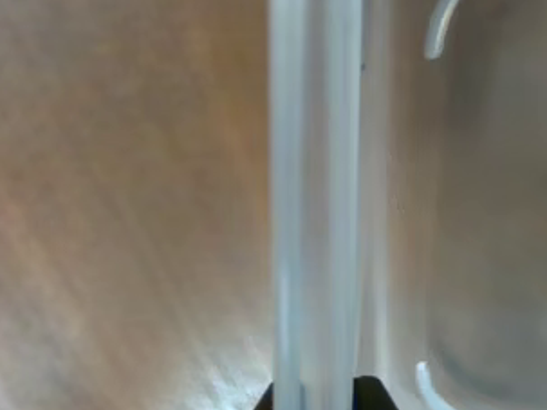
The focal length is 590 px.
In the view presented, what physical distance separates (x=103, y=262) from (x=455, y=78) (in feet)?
0.393

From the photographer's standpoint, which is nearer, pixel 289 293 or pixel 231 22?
pixel 231 22

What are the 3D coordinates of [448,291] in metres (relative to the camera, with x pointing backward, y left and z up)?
(-0.171, -0.052, -0.026)

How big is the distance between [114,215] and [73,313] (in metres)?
0.041

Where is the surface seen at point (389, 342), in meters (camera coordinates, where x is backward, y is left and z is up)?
(-0.180, -0.036, -0.043)

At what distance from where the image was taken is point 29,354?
210mm

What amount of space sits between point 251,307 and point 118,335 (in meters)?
0.048

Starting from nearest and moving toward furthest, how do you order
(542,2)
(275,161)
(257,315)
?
1. (542,2)
2. (275,161)
3. (257,315)

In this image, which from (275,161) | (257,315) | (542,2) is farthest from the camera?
(257,315)

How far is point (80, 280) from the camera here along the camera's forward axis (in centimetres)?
19.4

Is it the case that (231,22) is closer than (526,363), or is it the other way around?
(231,22)

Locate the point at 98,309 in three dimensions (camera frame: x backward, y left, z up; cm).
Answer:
(-19.7, 5.6, -3.4)

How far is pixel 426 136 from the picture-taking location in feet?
0.505

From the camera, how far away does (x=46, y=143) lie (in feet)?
0.580

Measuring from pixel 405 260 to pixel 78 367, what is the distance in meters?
0.119

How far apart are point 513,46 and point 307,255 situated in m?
0.082

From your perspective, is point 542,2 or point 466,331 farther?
point 466,331

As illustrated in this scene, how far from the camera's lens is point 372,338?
181 millimetres

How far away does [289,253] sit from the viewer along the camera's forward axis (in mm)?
177

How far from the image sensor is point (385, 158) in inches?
6.27

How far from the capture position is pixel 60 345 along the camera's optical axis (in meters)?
0.206

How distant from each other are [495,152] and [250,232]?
0.241 feet

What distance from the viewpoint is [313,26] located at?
15.1cm
